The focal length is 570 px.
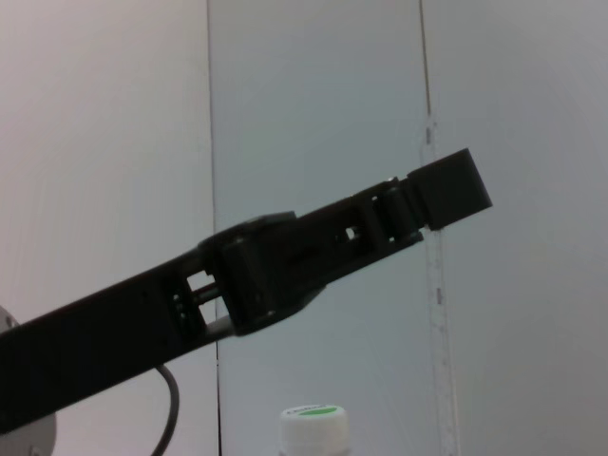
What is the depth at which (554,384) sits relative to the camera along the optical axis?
17.76 inches

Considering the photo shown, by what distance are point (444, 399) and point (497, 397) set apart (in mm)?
54

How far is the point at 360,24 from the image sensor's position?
631 millimetres

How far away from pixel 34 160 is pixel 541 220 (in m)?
0.568

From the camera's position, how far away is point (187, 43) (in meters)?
0.857

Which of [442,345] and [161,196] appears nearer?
[442,345]

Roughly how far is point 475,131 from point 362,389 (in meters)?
0.284

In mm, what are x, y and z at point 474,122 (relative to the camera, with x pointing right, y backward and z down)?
(147, -517, -96)

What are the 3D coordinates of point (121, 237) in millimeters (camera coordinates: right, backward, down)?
(-245, -747, 10)

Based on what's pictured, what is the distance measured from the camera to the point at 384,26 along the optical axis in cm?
60.5

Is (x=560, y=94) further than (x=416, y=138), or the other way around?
(x=416, y=138)

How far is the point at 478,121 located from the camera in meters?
0.513

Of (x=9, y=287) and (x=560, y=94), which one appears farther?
(x=9, y=287)

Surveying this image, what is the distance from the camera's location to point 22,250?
0.669 m

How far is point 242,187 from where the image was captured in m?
0.781

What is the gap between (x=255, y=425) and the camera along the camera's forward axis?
73.6 cm

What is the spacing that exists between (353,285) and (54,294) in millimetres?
355

